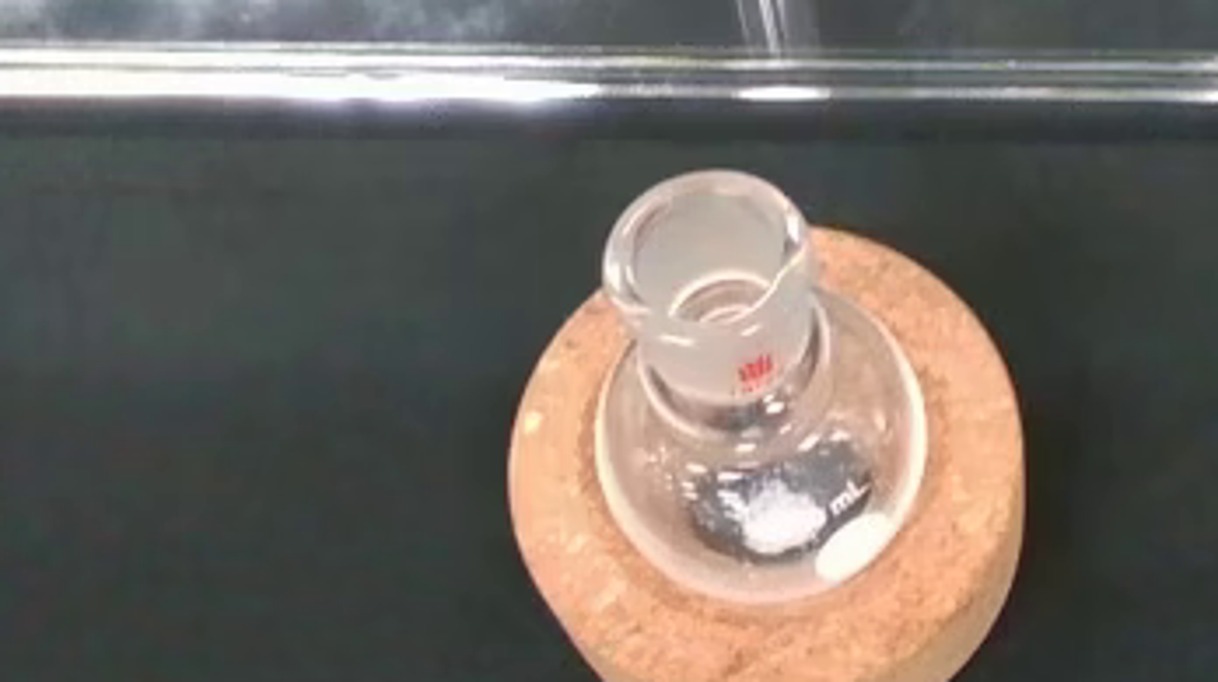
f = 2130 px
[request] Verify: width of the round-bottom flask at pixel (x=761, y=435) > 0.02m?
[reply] Yes
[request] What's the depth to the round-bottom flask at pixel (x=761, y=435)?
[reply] 297mm
